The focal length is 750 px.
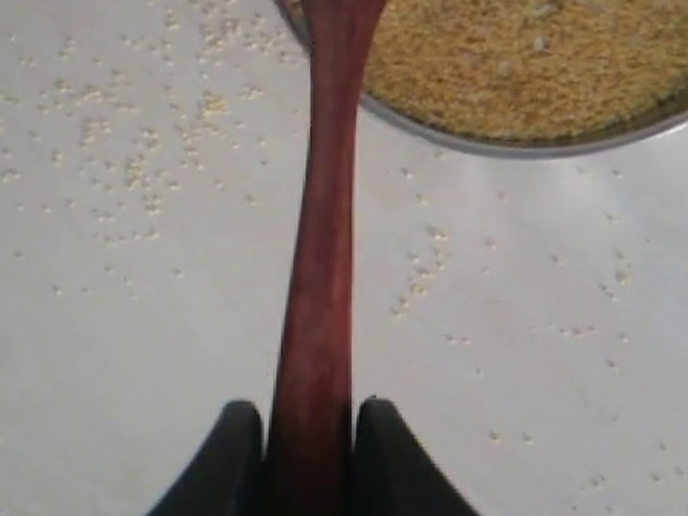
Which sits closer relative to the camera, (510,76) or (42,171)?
(510,76)

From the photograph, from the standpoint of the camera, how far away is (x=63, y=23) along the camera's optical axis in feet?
0.799

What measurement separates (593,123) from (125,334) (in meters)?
0.159

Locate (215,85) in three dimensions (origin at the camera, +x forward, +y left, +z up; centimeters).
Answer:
(24.2, 4.1, 5.6)

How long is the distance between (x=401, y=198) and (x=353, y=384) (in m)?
0.062

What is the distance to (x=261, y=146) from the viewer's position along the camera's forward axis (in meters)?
0.242

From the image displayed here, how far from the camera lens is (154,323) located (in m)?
0.249

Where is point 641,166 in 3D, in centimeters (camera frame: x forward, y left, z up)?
(23.5, -9.0, 2.8)

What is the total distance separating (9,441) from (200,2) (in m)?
0.160

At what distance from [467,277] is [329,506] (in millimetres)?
149

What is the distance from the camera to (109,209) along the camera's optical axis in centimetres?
24.7

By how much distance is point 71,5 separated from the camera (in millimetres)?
243

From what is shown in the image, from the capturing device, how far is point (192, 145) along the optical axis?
0.244m

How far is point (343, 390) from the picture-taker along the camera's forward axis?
10.6 centimetres

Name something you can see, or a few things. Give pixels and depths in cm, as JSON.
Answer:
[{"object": "millet", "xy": [561, 26], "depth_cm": 19.5}, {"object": "spoon", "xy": [318, 226], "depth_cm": 11.3}]

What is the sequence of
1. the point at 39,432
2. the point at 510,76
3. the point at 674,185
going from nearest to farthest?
1. the point at 510,76
2. the point at 674,185
3. the point at 39,432

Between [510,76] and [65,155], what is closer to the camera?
[510,76]

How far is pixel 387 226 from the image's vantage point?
241mm
